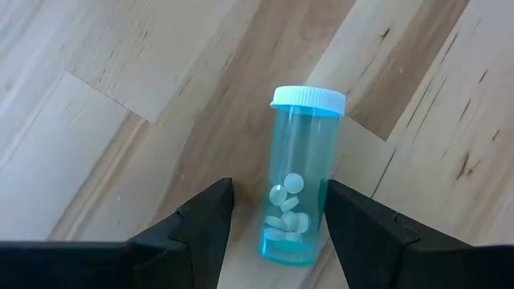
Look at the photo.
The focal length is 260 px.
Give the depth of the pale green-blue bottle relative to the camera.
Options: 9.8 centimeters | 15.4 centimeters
9.8 centimeters
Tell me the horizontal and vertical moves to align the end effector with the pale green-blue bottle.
0.4 centimeters to the right and 0.7 centimeters up
